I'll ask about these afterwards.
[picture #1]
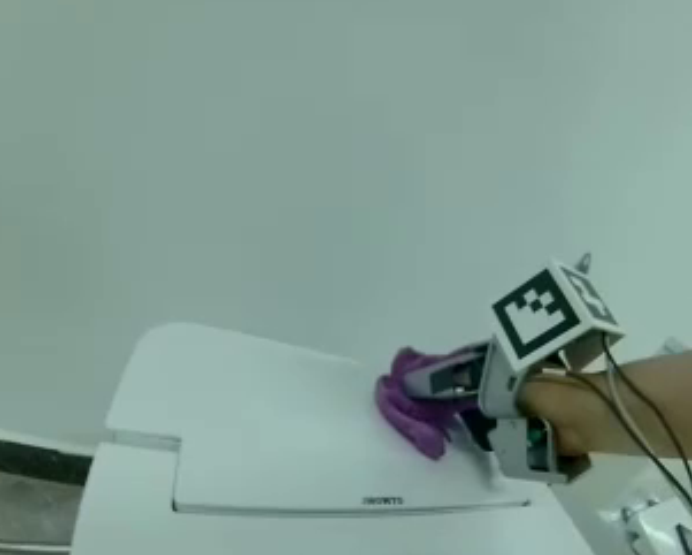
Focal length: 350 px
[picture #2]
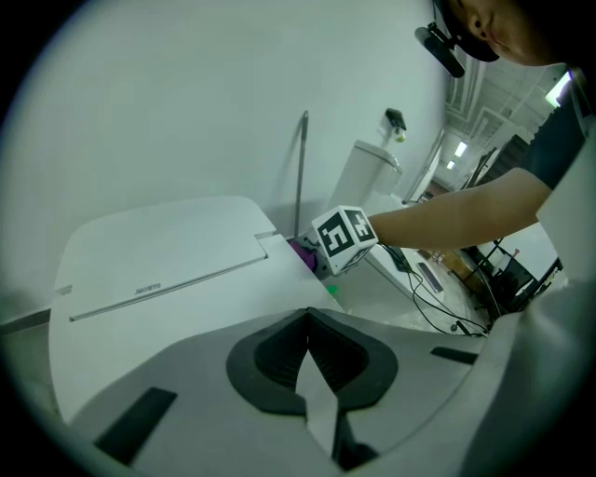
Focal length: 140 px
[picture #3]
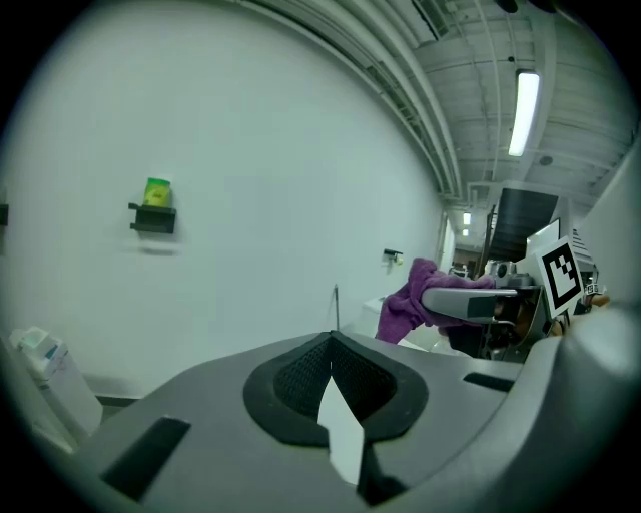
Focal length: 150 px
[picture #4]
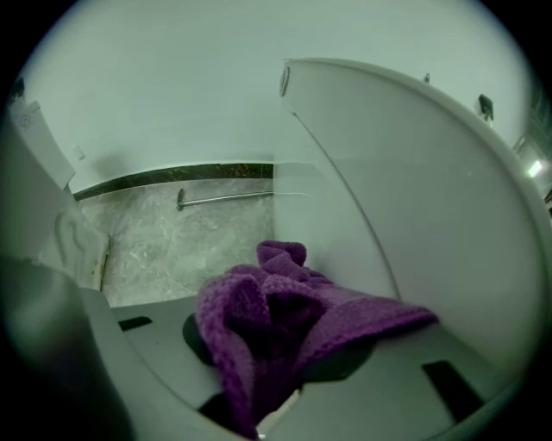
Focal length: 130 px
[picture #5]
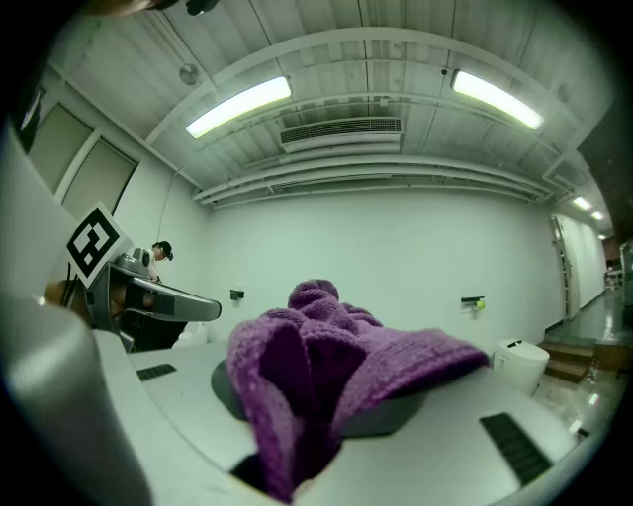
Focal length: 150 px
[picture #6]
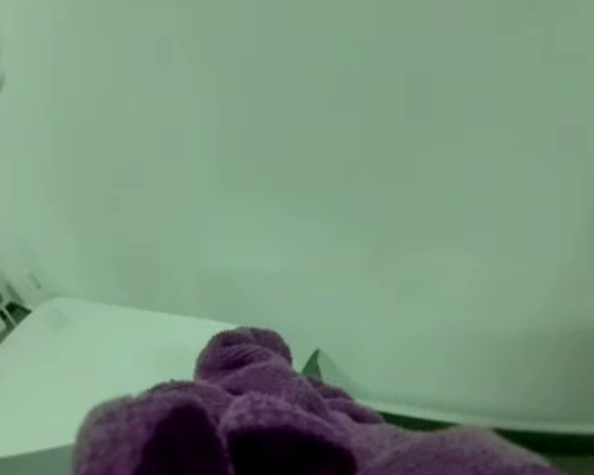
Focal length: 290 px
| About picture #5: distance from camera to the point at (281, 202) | 2.19 metres |
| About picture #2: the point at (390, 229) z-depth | 0.22 metres |
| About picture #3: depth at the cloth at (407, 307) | 0.17 metres |
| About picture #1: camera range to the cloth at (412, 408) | 0.30 metres |
